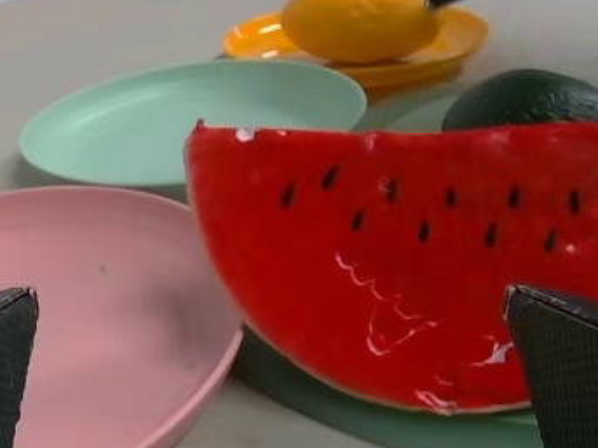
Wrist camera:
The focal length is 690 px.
Compare the depth of pixel [117, 333] and pixel [541, 176]; which is closer to the camera?
It's pixel [541, 176].
Compare the depth of pixel [173, 220] and pixel [562, 154]; which is closer to the camera?
It's pixel [562, 154].
Compare the depth of pixel [257, 393] and pixel [342, 70]; which is closer to the camera?
It's pixel [257, 393].
Give me the range from the camera to pixel [180, 384].
0.220 m from the camera.
Distance between pixel [342, 70] and pixel [117, 333] please
My estimate is 0.274 m.
